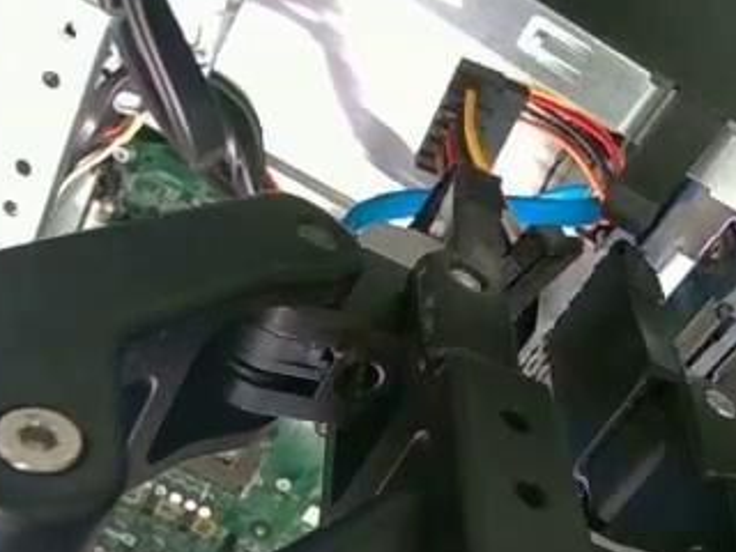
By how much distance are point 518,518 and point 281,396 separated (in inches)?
1.57

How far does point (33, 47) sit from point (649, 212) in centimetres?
11.2

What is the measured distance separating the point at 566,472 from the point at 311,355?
0.037 m

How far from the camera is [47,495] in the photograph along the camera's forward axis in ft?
0.229

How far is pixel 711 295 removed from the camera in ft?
0.590

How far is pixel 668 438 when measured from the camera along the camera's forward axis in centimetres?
11.5

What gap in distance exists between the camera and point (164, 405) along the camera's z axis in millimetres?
99

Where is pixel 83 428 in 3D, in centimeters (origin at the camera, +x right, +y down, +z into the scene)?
(-2.3, 1.2, 7.6)

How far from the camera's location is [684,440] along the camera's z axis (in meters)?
0.112

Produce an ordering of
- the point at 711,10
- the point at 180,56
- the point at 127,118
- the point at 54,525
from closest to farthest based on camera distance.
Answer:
the point at 54,525 → the point at 711,10 → the point at 180,56 → the point at 127,118

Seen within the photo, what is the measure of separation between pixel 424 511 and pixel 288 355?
3.1 cm

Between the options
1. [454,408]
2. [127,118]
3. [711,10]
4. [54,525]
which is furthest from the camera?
[127,118]

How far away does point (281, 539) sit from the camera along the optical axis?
43.3 centimetres

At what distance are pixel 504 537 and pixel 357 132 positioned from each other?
0.277 m

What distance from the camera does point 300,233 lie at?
0.116 meters

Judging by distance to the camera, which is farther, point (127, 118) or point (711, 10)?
point (127, 118)

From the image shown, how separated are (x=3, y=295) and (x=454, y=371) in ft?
0.143

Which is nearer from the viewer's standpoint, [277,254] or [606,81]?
[277,254]

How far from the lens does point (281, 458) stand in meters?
0.406

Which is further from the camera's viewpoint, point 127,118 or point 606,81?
point 127,118

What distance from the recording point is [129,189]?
1.162ft

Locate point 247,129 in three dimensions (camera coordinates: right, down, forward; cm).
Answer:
(-3.4, -4.2, 27.3)

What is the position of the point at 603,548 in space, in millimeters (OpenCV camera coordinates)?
(24, 28, 91)
